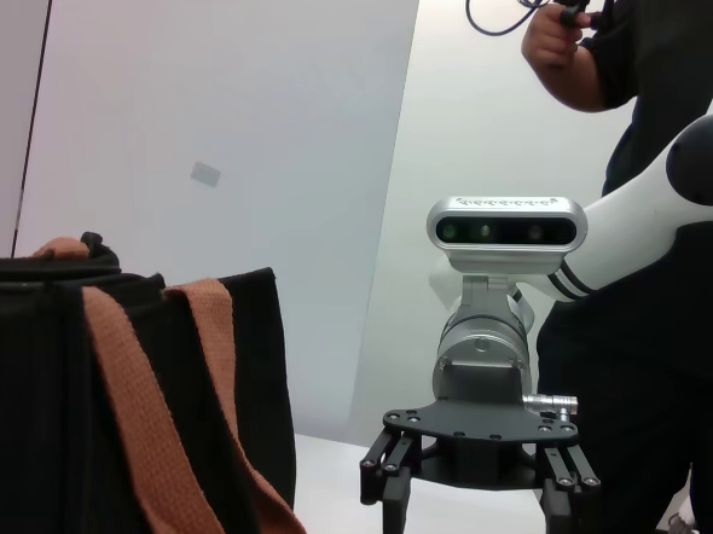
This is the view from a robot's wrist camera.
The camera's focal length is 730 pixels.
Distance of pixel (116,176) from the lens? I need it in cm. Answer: Maybe 83.7 cm.
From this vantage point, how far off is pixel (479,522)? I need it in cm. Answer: About 64.4 cm.
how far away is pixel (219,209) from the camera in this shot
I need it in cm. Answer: Roughly 83.4 cm from the viewpoint.
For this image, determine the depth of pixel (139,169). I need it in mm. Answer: Pixel (139,169) sits about 836 mm away.
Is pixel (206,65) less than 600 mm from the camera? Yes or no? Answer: no
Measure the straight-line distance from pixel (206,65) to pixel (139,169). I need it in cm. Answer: About 13.8 cm apart.
